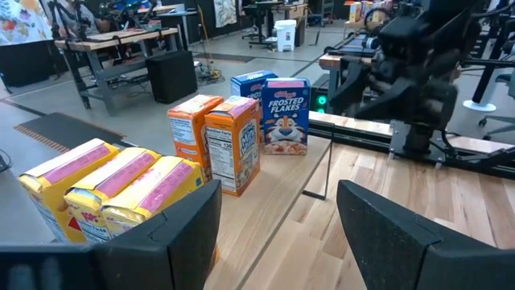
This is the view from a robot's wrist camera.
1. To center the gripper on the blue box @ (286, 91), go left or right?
right
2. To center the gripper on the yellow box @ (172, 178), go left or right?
left
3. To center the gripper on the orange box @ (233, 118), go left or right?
left
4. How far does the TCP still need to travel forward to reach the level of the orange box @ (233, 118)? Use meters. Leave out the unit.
0.202
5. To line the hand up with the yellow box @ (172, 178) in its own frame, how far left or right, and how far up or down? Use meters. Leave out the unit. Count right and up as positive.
(-0.079, -0.038)
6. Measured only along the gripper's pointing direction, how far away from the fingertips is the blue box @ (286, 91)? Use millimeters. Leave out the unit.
304
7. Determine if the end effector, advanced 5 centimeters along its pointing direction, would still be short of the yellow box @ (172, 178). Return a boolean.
True
